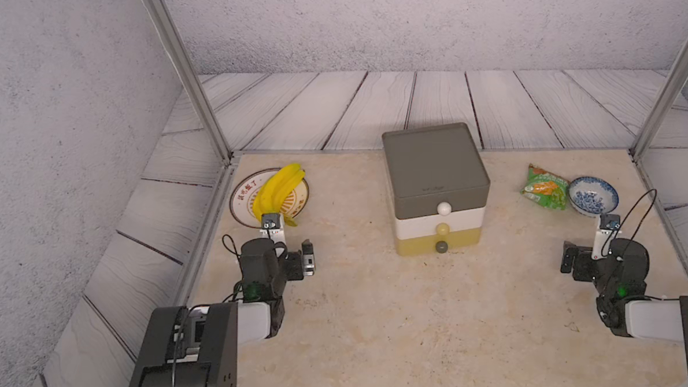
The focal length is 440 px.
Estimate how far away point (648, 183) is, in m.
1.23
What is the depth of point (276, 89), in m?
1.11
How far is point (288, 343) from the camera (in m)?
0.89
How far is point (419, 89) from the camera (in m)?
1.12
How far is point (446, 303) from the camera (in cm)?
94.5
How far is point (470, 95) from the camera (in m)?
1.14
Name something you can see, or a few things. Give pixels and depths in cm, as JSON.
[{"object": "grey top drawer", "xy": [434, 170], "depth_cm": 91.1}, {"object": "yellow bottom drawer", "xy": [443, 243], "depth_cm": 99.8}, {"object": "white middle drawer", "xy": [461, 220], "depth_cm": 94.5}, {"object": "three-tier drawer cabinet", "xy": [437, 177], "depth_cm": 89.6}, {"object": "green snack packet", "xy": [546, 188], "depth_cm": 108.3}, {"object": "blue white ceramic bowl", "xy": [588, 195], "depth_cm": 111.7}]
